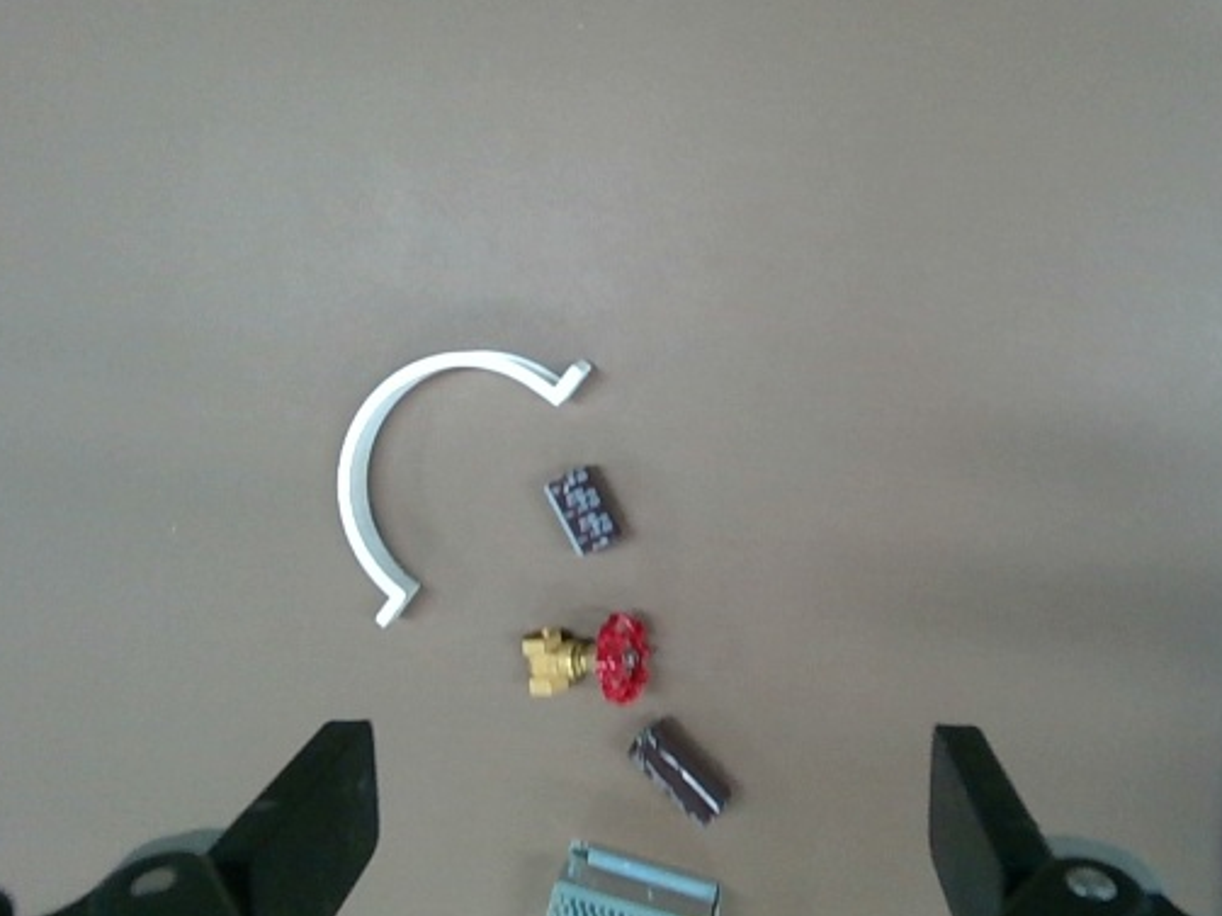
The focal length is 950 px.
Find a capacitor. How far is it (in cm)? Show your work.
Location: (683, 771)
Endpoints: (642, 730), (723, 810)
Apparent size = √((723 - 642)² + (810 - 730)²) = 114 px
Physical size ≈ 6.7 cm
Distance from the camera = focal length · physical size / apparent size = 950 · 6.7 / 114 = 55.8 cm
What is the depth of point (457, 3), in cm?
55.3
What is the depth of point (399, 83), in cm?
55.9
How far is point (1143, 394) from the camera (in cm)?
53.9
